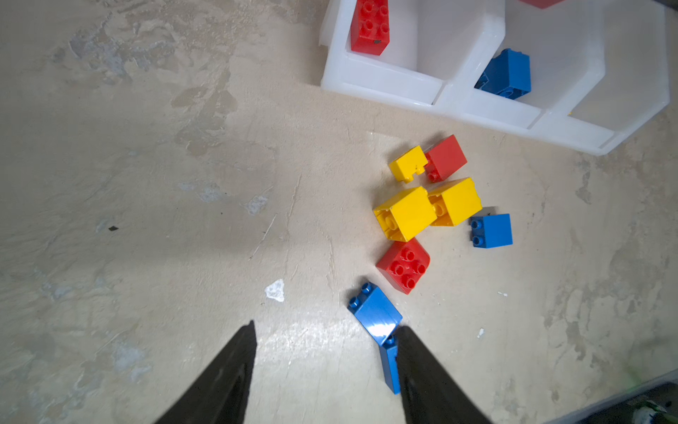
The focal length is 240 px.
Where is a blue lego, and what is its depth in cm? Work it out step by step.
Location: (370, 305)
Edge pixels: (361, 324), (389, 300)
Size in the image = √((389 - 361)² + (324 - 300)²) = 37 px
Physical size ≈ 3.2 cm
Depth = focal length × physical size / size in the image = 240 × 3.2 / 37 = 20.8 cm
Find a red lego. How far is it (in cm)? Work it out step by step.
Location: (403, 264)
Edge pixels: (390, 282), (420, 244)
Size in the image = √((420 - 390)² + (282 - 244)²) = 48 px
Physical size ≈ 4.5 cm
Depth = focal length × physical size / size in the image = 240 × 4.5 / 48 = 22.5 cm
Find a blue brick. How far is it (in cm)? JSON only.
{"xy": [389, 348], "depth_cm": 21.1}
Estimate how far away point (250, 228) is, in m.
0.20
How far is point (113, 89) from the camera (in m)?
0.18
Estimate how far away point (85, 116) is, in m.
0.17
